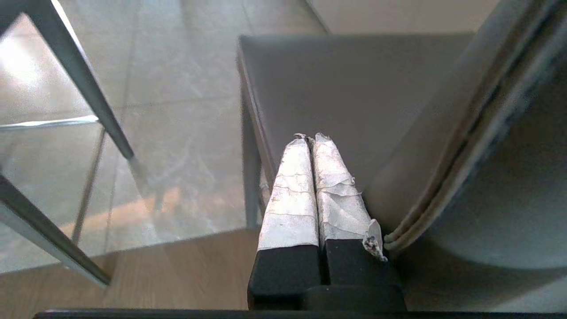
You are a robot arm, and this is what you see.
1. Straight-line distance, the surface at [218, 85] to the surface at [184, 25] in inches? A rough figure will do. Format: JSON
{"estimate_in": 18}
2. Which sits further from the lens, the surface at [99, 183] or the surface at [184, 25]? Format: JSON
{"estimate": "surface at [184, 25]"}
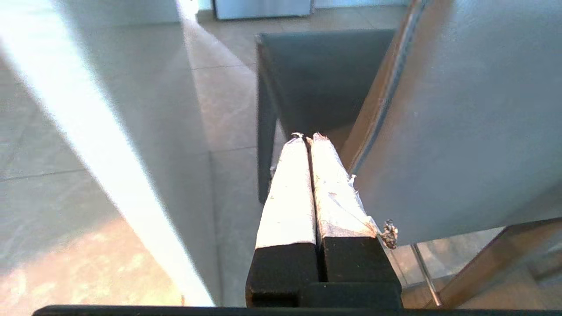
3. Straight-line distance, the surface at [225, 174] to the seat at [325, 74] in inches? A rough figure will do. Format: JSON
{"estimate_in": 26}
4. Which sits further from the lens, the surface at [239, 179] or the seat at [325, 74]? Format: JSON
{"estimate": "surface at [239, 179]"}
